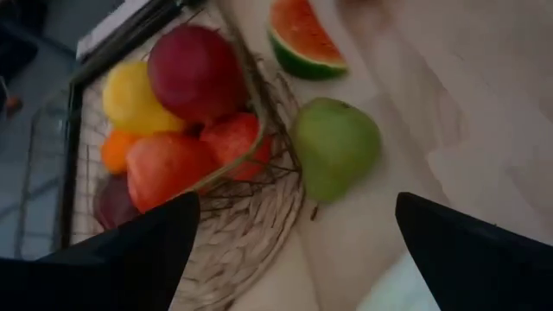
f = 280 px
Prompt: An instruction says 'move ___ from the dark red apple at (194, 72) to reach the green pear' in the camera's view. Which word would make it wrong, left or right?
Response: left

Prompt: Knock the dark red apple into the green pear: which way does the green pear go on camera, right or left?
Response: right

